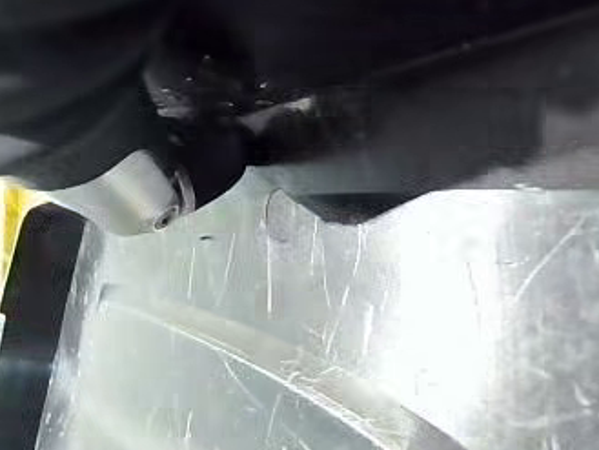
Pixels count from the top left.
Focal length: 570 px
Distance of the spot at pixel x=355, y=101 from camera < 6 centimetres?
no
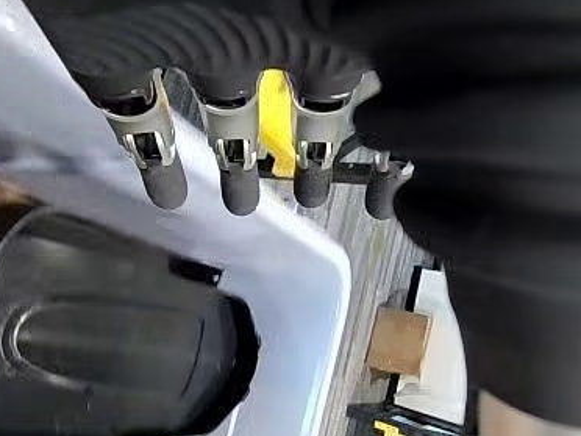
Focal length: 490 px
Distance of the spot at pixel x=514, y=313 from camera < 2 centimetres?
no
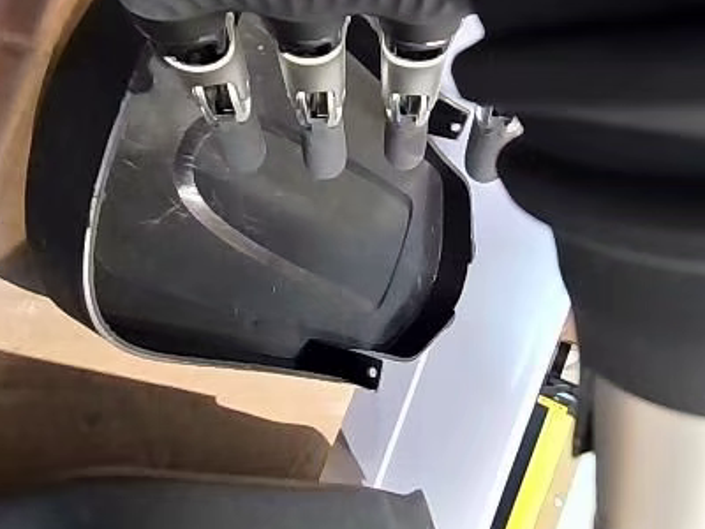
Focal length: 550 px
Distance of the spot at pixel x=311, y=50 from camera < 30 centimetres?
yes
